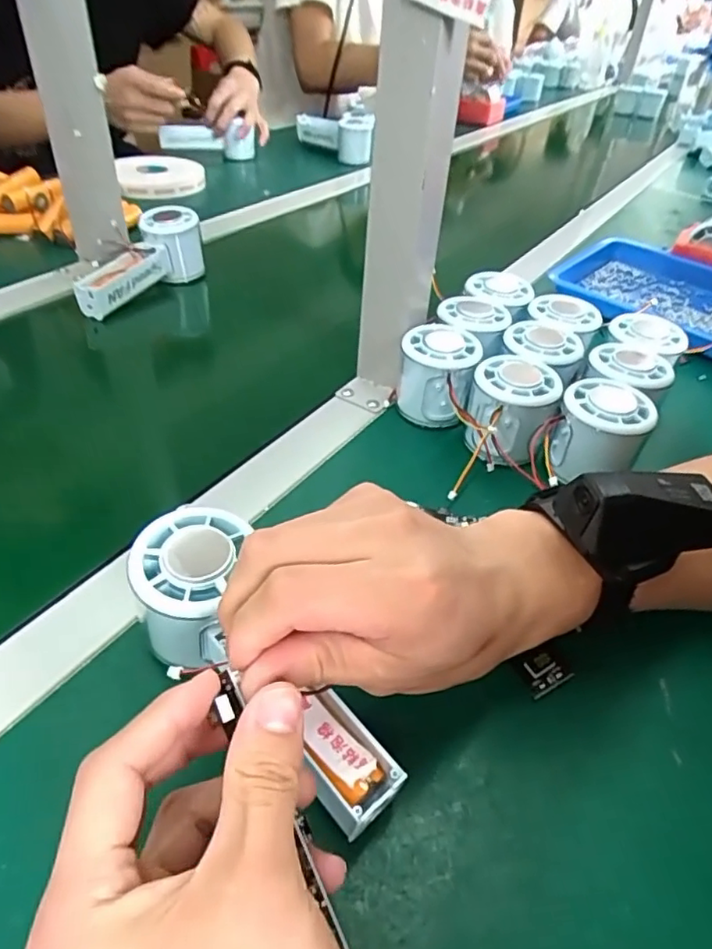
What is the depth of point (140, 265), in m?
0.55
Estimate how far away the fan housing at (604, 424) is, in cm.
39.3
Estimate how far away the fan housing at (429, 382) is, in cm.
44.2
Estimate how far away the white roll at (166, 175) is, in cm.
81.4
